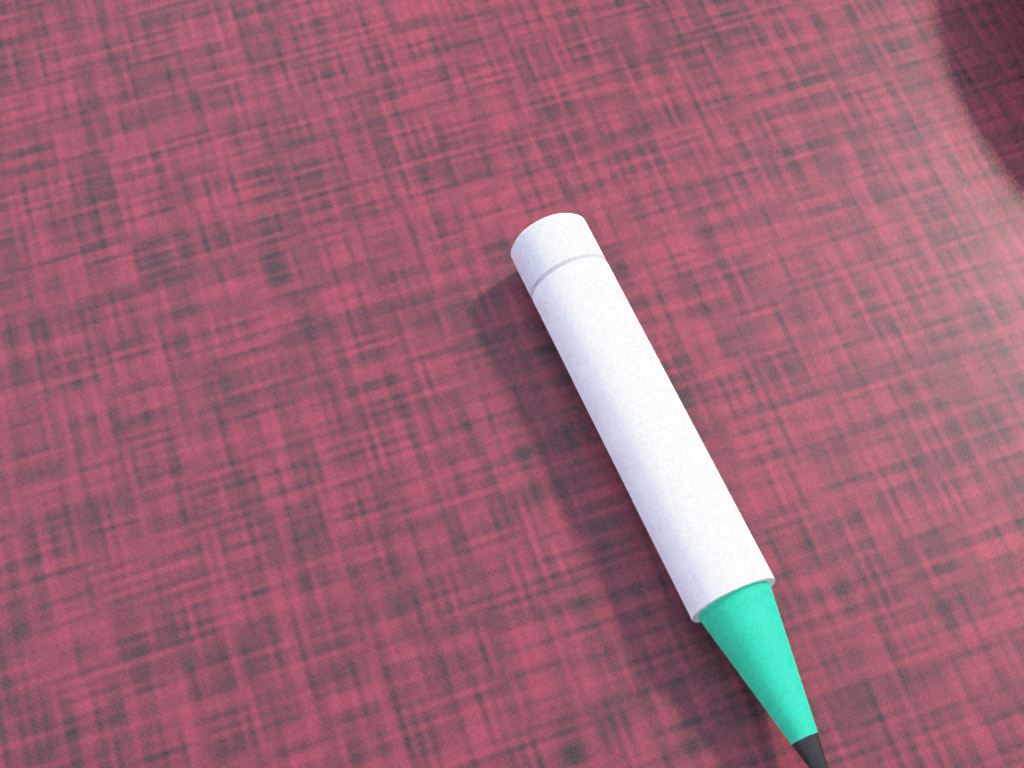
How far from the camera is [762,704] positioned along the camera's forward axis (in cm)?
25.4

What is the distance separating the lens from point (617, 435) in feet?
0.89

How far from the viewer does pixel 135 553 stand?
0.27 metres

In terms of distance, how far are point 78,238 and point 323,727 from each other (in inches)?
4.56

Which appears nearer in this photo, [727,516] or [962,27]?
[727,516]

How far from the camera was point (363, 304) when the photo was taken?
0.30m

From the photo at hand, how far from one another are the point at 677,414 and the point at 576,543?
0.102 feet

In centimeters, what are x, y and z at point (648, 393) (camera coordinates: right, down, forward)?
(2.5, 0.2, 27.0)

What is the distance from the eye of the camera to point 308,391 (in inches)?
11.36

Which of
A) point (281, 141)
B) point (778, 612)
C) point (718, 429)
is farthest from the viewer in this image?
point (281, 141)

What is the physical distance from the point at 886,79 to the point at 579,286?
0.307 ft

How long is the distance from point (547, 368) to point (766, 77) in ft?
0.28

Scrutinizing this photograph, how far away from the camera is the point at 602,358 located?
274 mm

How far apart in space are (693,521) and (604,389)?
0.03 m

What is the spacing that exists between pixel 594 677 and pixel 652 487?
0.04 meters

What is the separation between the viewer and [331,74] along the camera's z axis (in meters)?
0.32

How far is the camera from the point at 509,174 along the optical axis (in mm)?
310

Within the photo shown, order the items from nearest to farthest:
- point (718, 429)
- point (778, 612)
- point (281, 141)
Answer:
1. point (778, 612)
2. point (718, 429)
3. point (281, 141)

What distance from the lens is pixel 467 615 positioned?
0.27 m

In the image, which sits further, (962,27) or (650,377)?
(962,27)

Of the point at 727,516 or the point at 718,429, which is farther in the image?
the point at 718,429

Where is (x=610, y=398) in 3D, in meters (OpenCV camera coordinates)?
(0.018, 0.003, 0.271)

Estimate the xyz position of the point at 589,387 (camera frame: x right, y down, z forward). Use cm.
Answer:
(1.5, 0.1, 27.5)
